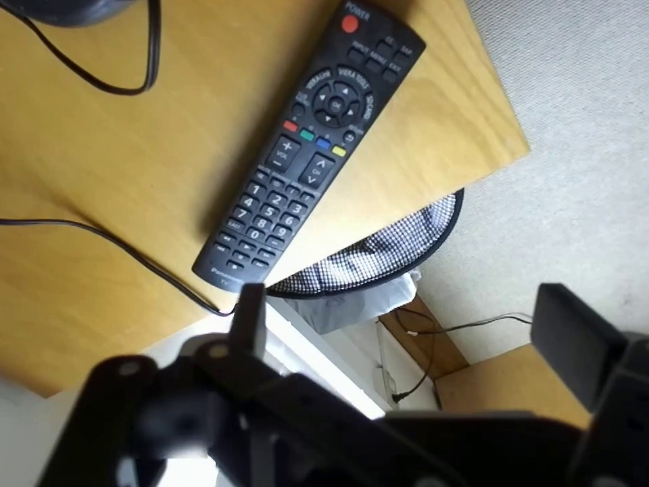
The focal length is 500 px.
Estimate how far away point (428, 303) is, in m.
1.465
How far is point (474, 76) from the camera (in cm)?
28.2
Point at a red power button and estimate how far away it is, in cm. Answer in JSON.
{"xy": [350, 21], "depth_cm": 25.1}
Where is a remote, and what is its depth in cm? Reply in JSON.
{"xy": [371, 48], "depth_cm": 25.7}
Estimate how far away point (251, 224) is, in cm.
32.0
